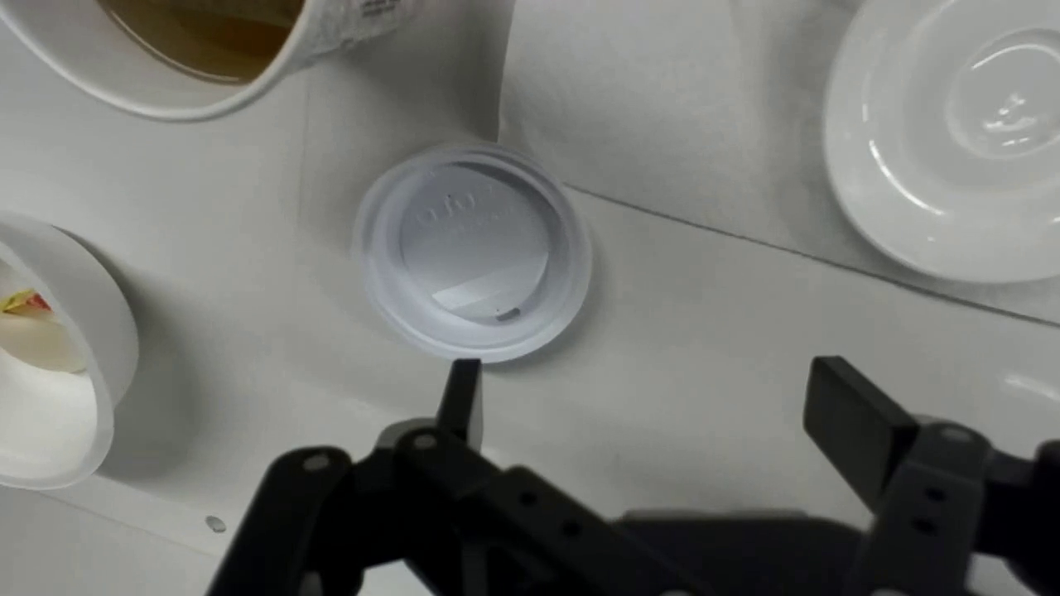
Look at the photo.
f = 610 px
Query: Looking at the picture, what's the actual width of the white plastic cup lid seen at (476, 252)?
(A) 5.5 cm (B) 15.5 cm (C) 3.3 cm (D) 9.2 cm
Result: (D) 9.2 cm
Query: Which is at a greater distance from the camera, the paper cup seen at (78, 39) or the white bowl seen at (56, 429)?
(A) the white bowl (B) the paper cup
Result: (A) the white bowl
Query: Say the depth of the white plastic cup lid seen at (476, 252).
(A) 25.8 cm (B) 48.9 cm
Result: (A) 25.8 cm
